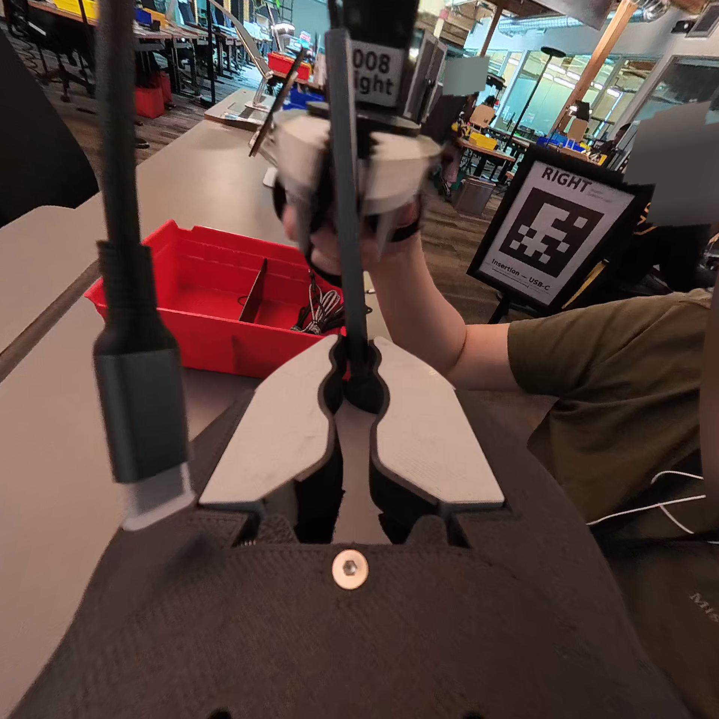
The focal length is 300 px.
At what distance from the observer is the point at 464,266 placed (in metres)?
2.737

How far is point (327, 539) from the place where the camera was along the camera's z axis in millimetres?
299

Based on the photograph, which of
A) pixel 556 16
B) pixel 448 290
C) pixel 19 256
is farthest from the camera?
pixel 556 16

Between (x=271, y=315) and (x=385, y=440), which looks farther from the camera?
(x=271, y=315)

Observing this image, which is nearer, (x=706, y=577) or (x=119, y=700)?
(x=119, y=700)

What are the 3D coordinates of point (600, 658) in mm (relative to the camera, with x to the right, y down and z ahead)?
(33, 41, 41)

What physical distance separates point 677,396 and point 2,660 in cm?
57.4

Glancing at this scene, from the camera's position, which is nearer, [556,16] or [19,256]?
[19,256]

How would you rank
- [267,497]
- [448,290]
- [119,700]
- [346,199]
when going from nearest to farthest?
[119,700] → [267,497] → [346,199] → [448,290]

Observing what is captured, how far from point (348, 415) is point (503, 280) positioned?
0.621 m

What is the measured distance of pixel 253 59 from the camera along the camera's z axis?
62.80 inches

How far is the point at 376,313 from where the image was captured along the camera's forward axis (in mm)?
608

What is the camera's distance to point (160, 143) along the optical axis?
2955mm

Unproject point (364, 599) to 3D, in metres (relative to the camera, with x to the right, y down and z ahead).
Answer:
(0.001, 0.037, 0.047)

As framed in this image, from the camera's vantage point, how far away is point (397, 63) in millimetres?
189

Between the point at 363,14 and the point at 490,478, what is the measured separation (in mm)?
248

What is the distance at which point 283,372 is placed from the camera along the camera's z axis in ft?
0.337

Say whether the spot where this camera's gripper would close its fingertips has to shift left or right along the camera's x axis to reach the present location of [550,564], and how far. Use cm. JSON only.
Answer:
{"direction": "right", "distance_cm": 3.5}

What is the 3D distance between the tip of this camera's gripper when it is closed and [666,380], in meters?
0.340

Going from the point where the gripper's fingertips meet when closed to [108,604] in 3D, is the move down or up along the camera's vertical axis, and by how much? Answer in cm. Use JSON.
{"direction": "down", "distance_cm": 4.9}

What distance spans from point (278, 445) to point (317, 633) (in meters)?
0.040

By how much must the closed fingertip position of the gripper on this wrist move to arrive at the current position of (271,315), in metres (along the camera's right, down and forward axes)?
(-0.150, -0.065, 0.371)

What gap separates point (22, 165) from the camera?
26.73 inches

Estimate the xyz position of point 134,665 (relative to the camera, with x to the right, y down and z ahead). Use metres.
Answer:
(-0.030, 0.041, 0.041)

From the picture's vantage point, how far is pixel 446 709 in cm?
3.7

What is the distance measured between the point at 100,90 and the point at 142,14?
5516 millimetres

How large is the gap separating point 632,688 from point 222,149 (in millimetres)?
1555
